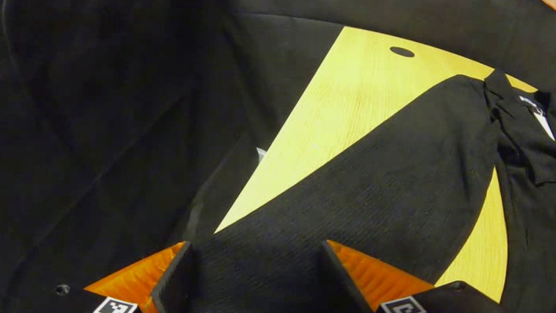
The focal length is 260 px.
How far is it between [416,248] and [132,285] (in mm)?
178

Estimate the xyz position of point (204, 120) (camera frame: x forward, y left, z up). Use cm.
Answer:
(73.7, 22.8, 12.6)

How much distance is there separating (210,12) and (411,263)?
0.814m

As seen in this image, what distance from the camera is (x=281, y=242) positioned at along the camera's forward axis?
15.6 centimetres

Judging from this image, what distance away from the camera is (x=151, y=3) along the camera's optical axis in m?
0.408

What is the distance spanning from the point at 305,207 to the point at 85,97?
441mm

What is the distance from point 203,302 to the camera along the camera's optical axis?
121 millimetres

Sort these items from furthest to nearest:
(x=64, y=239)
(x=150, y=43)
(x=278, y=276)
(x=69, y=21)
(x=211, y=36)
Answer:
1. (x=211, y=36)
2. (x=150, y=43)
3. (x=64, y=239)
4. (x=69, y=21)
5. (x=278, y=276)

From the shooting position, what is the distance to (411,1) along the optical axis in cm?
46.5

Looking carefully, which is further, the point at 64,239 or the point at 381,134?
the point at 64,239

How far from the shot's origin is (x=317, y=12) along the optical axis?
1.908 ft

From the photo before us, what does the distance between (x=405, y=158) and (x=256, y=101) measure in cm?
75.0

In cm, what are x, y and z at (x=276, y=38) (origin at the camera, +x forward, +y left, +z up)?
(67.5, -0.1, 40.2)

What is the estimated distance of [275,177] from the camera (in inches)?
8.16

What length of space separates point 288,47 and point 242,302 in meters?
0.737

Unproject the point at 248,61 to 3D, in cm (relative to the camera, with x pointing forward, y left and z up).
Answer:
(77.0, 9.3, 35.9)

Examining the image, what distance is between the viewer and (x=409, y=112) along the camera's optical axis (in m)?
0.260

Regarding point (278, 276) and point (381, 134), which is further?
point (381, 134)

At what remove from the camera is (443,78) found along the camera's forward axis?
0.359 m

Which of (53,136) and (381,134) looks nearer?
(381,134)

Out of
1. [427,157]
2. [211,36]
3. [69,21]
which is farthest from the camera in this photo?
[211,36]

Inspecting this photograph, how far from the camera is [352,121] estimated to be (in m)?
0.261

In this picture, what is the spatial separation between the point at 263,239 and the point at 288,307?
5.5cm
